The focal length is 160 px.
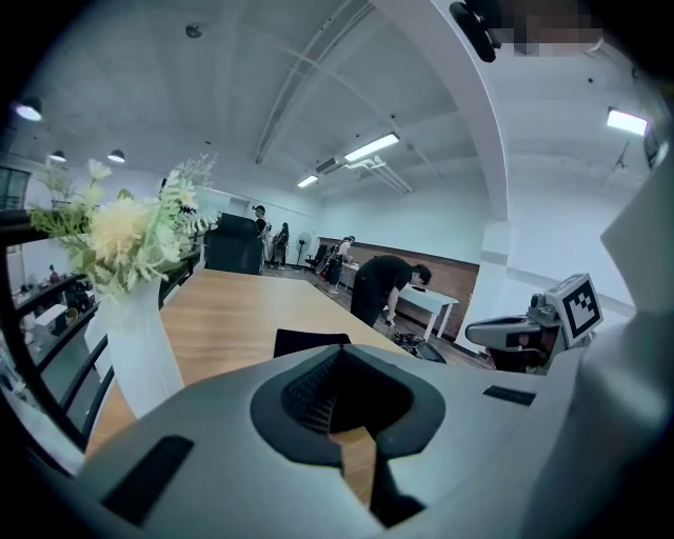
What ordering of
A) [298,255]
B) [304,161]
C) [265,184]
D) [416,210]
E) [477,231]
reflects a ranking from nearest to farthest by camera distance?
[477,231]
[416,210]
[304,161]
[265,184]
[298,255]

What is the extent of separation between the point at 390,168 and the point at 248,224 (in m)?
2.630

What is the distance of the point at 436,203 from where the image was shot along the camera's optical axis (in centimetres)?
276.2

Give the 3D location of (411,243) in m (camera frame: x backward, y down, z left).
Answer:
(-3.166, -0.511, -1.545)

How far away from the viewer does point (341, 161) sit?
2.832 m

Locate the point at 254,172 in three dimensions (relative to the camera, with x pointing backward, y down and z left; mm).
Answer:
(-4514, -3222, 2807)

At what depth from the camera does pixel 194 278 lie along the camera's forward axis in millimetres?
676

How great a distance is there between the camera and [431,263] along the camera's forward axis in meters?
2.811

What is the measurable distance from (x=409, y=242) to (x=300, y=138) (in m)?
3.440

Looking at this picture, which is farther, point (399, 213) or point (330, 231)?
point (330, 231)

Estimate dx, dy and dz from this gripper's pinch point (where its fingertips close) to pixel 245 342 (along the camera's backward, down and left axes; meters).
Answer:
(-0.270, 0.154, 0.262)

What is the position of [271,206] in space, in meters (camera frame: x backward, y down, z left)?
(-5.158, -2.150, 2.348)

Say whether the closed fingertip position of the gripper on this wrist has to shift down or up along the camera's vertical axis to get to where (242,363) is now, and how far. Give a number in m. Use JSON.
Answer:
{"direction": "down", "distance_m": 0.171}

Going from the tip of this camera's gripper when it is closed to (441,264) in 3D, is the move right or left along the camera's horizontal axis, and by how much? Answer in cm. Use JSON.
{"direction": "right", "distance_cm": 191.7}

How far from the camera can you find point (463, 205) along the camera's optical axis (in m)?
2.333

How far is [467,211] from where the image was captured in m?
2.289

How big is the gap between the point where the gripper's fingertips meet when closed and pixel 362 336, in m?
0.530

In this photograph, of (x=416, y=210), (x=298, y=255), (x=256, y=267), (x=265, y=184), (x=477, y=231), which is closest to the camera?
(x=256, y=267)

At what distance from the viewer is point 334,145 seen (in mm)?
3118

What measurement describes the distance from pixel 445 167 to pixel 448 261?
1831 mm

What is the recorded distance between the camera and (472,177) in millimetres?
2170

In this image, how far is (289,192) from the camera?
17.488 feet

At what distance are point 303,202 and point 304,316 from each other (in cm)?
583.7

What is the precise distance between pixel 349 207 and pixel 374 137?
96.97 inches

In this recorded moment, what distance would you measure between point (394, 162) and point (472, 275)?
269.5 cm

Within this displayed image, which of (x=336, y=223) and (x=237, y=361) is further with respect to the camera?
(x=336, y=223)

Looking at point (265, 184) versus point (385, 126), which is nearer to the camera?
point (385, 126)
